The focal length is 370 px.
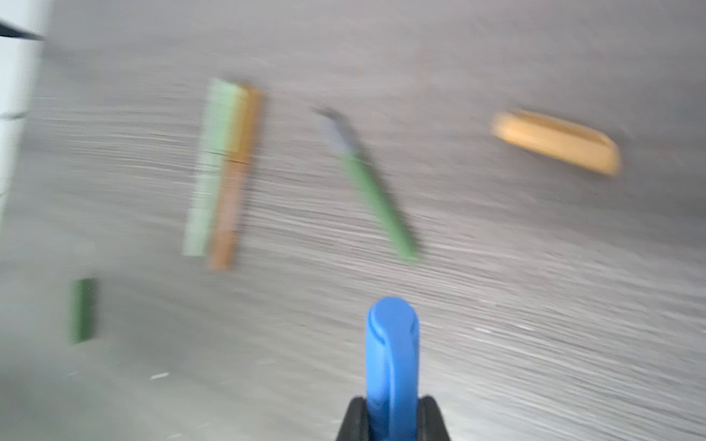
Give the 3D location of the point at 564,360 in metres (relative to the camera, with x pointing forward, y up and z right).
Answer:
(0.173, -0.065, 0.106)

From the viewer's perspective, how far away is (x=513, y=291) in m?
0.189

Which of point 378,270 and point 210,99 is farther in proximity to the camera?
point 210,99

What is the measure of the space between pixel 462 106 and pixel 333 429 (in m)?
0.206

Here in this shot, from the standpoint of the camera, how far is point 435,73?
0.749ft

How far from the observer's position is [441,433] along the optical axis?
0.078 m

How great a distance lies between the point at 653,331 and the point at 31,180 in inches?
26.17

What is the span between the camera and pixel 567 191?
18.0 centimetres

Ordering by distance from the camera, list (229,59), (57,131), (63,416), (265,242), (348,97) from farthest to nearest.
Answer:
(57,131), (63,416), (229,59), (265,242), (348,97)

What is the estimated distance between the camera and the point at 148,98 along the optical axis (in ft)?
1.308

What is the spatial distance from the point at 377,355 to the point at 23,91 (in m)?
0.760

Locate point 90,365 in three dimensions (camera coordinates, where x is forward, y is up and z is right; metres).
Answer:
(0.393, -0.133, -0.254)

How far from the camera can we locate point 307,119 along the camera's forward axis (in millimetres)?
281

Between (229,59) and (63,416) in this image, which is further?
(63,416)

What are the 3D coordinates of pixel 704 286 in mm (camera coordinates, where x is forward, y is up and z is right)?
(146, -28, 157)

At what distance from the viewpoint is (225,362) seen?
295mm

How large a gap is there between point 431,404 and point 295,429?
7.73 inches

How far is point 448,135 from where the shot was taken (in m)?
0.218

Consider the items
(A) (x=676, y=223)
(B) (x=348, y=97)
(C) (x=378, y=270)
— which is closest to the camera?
(A) (x=676, y=223)

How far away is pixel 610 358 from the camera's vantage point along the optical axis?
0.163m

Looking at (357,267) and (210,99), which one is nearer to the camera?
(357,267)

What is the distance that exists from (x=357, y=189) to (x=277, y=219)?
71mm

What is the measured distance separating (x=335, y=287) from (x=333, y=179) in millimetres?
71
